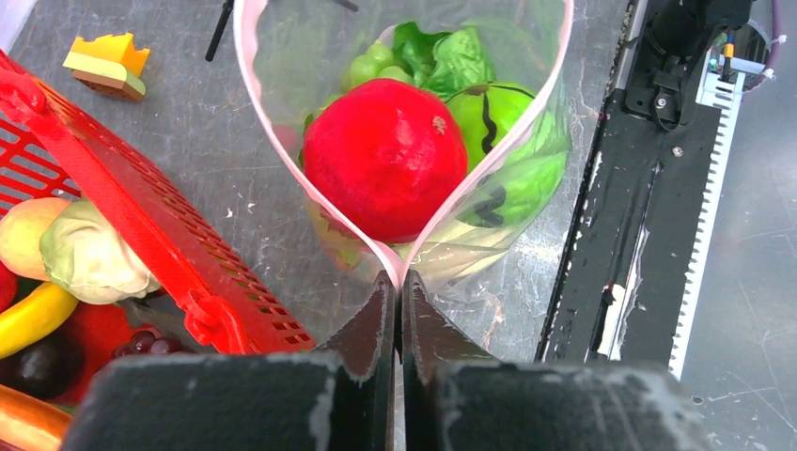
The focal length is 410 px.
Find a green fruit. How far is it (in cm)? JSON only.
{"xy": [488, 107], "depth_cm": 20.3}
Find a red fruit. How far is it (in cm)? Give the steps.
Pixel: (385, 155)
Opposite edges: (337, 208), (438, 99)
Size in the image = √((438 − 337)² + (208 − 99)²) = 149 px
Physical size ≈ 6.2 cm
Depth = focal length × physical size / size in the image = 410 × 6.2 / 149 = 17.1 cm
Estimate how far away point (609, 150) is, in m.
0.431
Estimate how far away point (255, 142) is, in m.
0.457
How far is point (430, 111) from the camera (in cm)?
16.7
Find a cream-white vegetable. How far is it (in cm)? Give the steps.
Pixel: (95, 267)
Opposite edges: (53, 220), (121, 299)
Size in the image = √((121 − 53)² + (299 − 220)²) = 104 px
Physical size ≈ 7.5 cm
Depth = focal length × physical size / size in the image = 410 × 7.5 / 104 = 29.6 cm
